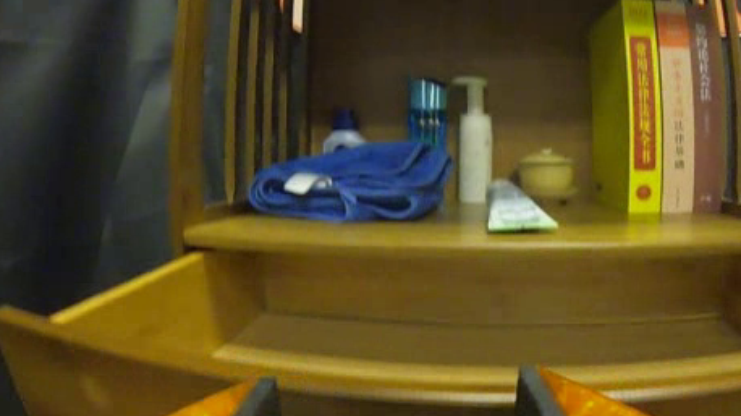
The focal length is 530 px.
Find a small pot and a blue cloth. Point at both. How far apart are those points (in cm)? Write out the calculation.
Small pot: pixel (547, 169), depth ~ 65.4 cm
Blue cloth: pixel (389, 177), depth ~ 52.0 cm
Difference across the image ~ 20.0 cm
Depth difference = 65.4 - 52.0 = 13.4 cm
Distance = sqrt(difference across the image**2 + depth difference**2) = sqrt(20.0**2 + 13.4**2) = 24.1 cm
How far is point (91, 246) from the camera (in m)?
0.864
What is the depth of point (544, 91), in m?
0.736
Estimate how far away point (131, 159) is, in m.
0.996
